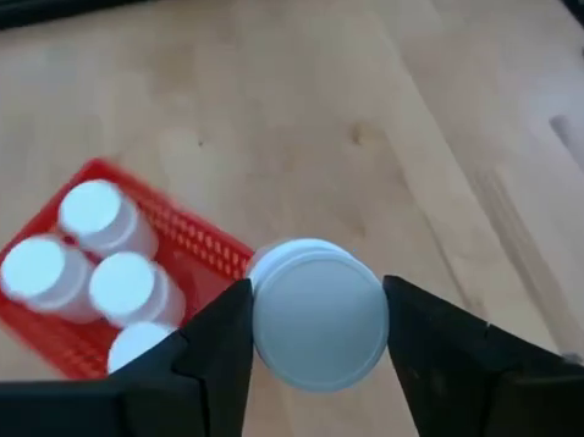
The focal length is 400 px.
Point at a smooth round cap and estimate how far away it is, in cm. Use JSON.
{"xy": [34, 261], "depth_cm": 20.3}
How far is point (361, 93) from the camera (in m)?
0.334
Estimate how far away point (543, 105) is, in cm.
32.6
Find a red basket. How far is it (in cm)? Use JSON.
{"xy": [203, 255], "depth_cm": 26.2}
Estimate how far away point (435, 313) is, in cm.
8.1
